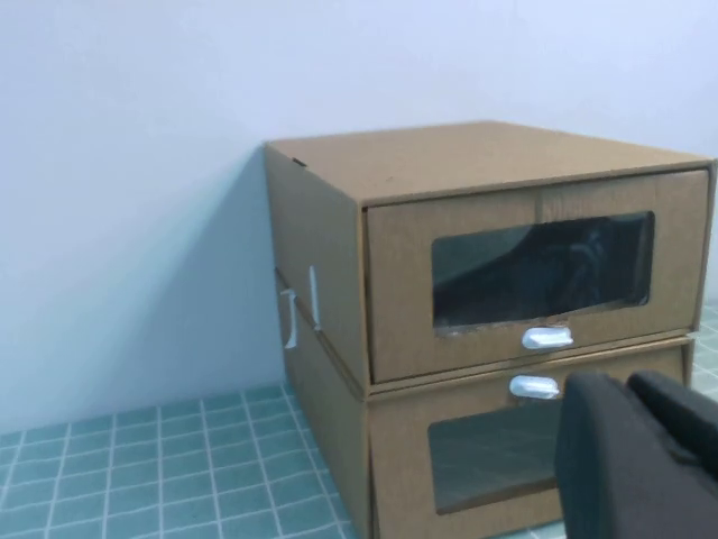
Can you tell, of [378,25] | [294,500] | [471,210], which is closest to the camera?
[471,210]

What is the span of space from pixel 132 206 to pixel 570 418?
648 millimetres

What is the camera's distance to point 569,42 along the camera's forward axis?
2.564 feet

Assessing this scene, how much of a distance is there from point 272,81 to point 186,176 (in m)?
0.132

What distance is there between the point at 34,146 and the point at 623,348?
1.823 feet

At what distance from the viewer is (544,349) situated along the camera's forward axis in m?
0.492

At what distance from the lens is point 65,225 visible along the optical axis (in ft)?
2.245

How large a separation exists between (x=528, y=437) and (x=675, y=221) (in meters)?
0.191

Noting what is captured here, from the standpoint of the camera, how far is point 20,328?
2.303 feet

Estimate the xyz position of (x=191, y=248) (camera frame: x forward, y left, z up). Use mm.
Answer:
(727, 172, 32)

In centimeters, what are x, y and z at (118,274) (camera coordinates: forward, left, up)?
(71.4, 24.4, 0.4)

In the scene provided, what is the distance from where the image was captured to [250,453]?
2.170 feet

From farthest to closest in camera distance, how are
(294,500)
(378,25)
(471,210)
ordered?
(378,25) → (294,500) → (471,210)

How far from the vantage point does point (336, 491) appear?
597mm

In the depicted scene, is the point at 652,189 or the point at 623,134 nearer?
the point at 652,189

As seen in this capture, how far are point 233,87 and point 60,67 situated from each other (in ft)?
0.529

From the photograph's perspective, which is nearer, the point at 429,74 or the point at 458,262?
the point at 458,262

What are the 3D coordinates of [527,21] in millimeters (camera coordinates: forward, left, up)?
(760, -195, 285)

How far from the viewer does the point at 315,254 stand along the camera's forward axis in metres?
0.549

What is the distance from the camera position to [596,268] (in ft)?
1.624

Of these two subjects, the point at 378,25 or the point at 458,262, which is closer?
the point at 458,262

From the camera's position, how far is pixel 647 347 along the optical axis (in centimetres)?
51.5

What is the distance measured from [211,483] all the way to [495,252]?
33.7 cm
